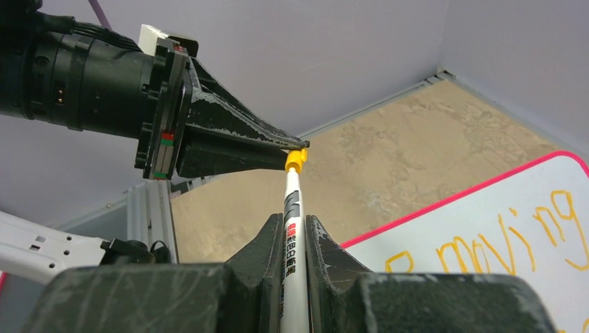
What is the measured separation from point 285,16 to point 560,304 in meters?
0.571

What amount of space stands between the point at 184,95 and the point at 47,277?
0.322 meters

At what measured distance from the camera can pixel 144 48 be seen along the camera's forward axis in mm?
255

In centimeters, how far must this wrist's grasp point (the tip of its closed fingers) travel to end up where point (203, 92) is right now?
9.0

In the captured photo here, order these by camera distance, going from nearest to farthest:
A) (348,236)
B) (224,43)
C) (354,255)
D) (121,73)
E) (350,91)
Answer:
1. (121,73)
2. (354,255)
3. (348,236)
4. (224,43)
5. (350,91)

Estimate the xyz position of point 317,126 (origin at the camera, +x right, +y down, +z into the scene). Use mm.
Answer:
(44, -109, 747)

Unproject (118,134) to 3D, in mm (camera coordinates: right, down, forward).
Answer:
(-115, -23, 190)

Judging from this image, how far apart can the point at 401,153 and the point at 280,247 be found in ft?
1.795

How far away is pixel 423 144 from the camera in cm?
60.6

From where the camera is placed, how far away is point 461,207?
0.303 meters

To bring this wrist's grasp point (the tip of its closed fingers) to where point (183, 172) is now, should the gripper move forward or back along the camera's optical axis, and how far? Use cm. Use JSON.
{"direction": "forward", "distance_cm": 3.9}

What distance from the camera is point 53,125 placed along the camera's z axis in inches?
20.84

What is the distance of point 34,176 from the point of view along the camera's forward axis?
1.877ft

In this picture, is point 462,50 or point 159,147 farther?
point 462,50

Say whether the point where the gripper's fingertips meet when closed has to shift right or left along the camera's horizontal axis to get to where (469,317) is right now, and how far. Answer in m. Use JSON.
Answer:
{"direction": "right", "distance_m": 0.020}

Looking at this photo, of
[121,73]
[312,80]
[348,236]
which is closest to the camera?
[121,73]

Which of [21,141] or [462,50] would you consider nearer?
[21,141]

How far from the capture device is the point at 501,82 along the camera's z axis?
0.638m

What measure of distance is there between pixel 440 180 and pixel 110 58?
0.522m

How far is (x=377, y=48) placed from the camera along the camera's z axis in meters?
0.684

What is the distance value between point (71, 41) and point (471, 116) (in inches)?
26.74

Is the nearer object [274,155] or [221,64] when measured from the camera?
[274,155]

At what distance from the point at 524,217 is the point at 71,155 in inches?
28.51

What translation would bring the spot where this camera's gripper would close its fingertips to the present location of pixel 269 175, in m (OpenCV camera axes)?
(-0.061, -0.015, 0.482)

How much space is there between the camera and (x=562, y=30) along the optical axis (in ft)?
1.614

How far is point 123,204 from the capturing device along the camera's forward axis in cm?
65.0

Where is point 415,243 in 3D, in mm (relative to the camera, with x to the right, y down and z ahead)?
(112, 71, 293)
